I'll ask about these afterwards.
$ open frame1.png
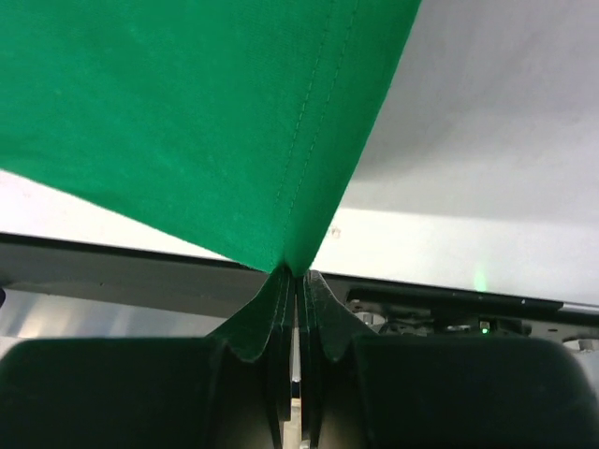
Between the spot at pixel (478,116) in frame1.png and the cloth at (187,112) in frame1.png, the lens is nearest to the spot at pixel (478,116) in frame1.png.
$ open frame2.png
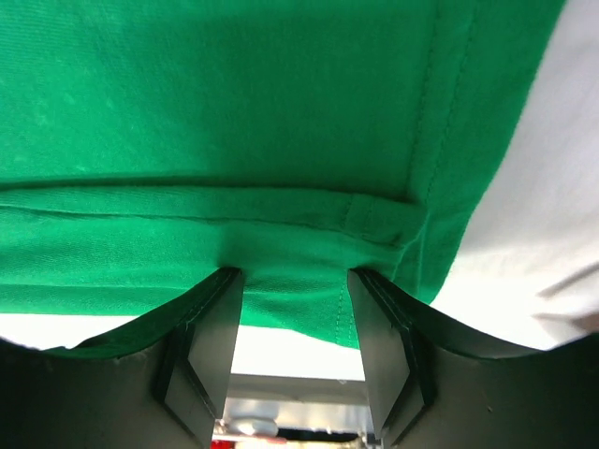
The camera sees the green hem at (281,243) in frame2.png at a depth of 0.12 meters.
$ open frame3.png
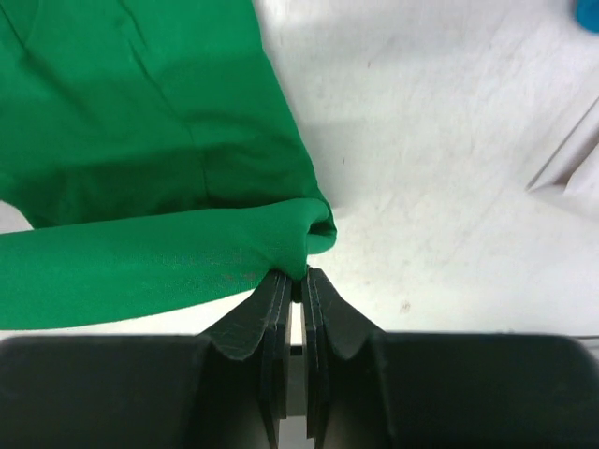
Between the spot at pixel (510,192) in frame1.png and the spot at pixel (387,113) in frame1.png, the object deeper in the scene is the spot at pixel (510,192) in frame1.png.
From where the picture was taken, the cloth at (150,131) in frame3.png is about 0.25 meters away.
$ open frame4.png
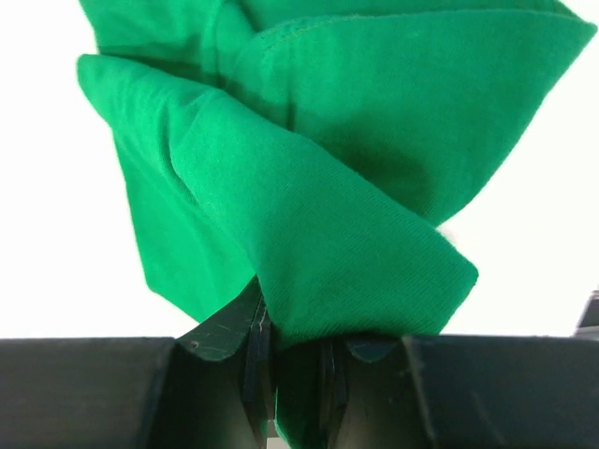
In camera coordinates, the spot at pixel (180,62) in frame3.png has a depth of 0.23 meters.
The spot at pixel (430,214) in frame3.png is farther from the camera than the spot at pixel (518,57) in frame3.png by 0.07 meters.
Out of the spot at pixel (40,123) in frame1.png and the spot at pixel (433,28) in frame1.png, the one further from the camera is the spot at pixel (40,123) in frame1.png.
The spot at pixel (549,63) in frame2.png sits 0.07 meters from the camera.
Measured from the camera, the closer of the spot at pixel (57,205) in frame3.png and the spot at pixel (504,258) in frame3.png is the spot at pixel (57,205) in frame3.png.
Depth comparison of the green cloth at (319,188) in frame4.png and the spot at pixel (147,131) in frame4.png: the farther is the spot at pixel (147,131) in frame4.png.
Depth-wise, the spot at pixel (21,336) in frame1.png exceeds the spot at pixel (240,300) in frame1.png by 0.19 meters.
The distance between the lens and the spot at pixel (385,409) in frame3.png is 0.03 meters.
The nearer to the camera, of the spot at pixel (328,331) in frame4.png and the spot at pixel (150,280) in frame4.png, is the spot at pixel (328,331) in frame4.png.
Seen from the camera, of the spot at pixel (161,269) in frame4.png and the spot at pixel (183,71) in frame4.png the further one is the spot at pixel (161,269) in frame4.png.
